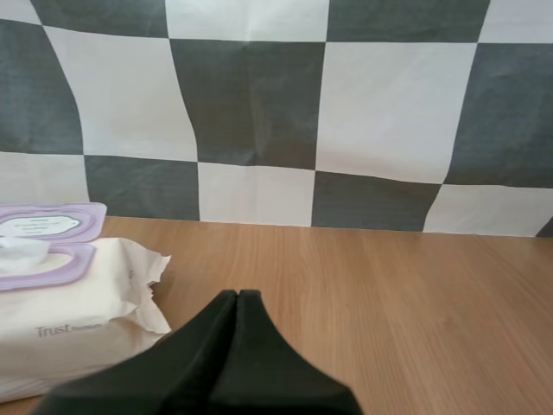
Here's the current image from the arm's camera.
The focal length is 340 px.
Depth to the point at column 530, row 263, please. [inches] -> It's about 15.9 in away.
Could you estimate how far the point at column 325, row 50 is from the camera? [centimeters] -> The point at column 325, row 50 sits about 33.4 cm away.
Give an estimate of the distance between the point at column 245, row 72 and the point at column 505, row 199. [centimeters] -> That's roughly 35.3 cm.
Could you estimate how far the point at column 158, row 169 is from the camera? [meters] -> 0.445 m from the camera.
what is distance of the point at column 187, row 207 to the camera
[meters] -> Somewhere near 0.465 m.
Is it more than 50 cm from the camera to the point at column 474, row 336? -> No.
